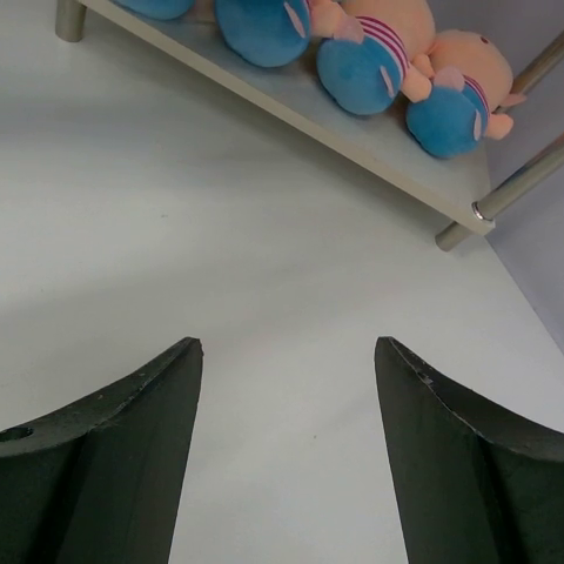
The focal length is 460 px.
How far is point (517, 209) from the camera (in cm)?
61.6
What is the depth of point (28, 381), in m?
0.28
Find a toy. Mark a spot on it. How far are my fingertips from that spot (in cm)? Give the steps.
Where the fingertips would meet: pixel (287, 348), depth ≈ 14.9 cm
Toy: pixel (472, 79), depth ≈ 49.7 cm
Forward = object depth − fingertip depth = 49.7 − 14.9 = 34.8 cm
Right of the fingertips ≈ 19.2 cm
Down from the fingertips ≈ -24.5 cm
Distance = √(forward² + right² + down²) = √(34.8² + 19.2² + (-24.5)²) = 46.7 cm
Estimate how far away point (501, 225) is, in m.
0.64
